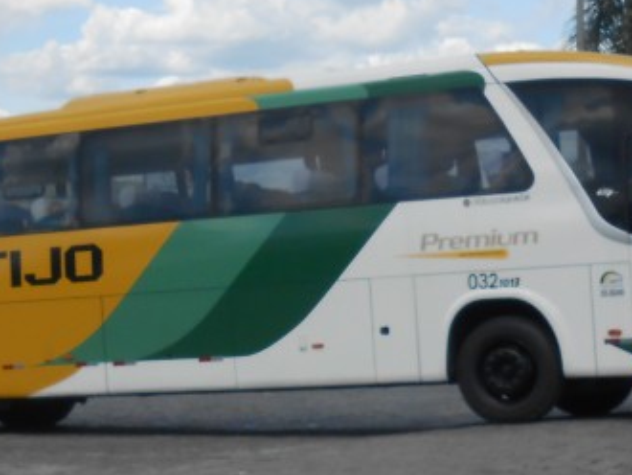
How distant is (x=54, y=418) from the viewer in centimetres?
2119

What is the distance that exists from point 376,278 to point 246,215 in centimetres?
151

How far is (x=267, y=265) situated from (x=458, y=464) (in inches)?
200

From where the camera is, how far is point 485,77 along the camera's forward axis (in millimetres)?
16877

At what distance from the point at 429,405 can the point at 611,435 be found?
790 cm

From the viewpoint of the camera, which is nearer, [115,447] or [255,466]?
[255,466]

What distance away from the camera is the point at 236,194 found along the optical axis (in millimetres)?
17970

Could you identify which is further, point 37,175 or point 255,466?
point 37,175

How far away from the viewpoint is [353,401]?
23.6m

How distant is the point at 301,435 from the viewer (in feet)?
59.5

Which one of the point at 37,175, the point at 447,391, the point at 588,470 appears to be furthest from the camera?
the point at 447,391

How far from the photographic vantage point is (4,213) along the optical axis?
19.5m

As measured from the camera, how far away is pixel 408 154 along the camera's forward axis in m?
17.1

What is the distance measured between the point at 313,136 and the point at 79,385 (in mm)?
3616

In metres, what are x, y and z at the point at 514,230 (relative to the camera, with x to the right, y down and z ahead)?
(1.74, -0.06, 16.55)

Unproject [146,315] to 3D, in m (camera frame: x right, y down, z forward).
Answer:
(-1.66, 0.76, 18.43)

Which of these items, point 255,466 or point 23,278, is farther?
point 23,278

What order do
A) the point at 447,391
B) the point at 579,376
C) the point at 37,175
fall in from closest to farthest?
the point at 579,376 < the point at 37,175 < the point at 447,391

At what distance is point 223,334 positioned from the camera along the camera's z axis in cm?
1801

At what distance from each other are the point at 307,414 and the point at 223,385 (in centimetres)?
360

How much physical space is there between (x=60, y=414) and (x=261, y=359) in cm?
422

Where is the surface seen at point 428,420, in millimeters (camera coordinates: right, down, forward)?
(1168, 1907, 19718)

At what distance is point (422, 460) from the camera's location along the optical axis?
1332 cm
